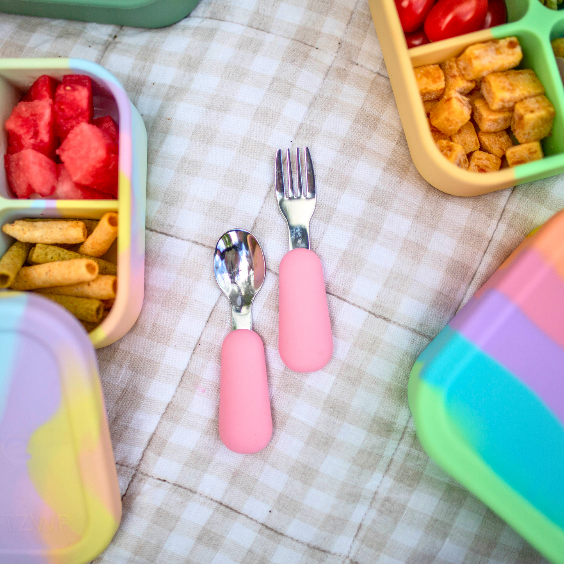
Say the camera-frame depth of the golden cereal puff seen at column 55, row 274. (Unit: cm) 28.0 cm
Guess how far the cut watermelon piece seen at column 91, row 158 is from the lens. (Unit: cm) 28.7 cm
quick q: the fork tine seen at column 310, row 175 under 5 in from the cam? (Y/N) N
